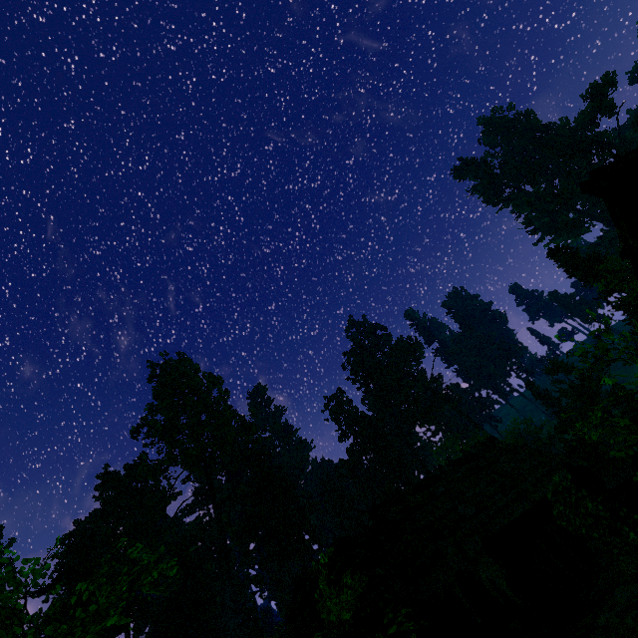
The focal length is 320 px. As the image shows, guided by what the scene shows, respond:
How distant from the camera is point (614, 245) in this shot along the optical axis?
71312 millimetres

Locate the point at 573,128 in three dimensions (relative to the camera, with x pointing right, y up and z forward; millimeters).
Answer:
(53745, 40282, 67312)

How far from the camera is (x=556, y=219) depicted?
75688 mm

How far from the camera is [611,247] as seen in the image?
236 ft

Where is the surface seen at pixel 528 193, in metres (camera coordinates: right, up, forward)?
(49.13, 29.29, 74.69)

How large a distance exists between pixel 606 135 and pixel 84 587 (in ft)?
314

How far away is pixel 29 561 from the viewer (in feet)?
52.4

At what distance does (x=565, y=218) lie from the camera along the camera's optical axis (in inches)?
2744

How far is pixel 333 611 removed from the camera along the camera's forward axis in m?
7.76

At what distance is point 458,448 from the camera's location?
28.3m

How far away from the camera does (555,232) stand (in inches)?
2896

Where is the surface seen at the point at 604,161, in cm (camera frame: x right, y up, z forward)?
(5859, 3221, 6544)

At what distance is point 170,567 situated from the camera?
17.3 metres

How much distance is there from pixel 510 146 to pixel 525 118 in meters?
6.52
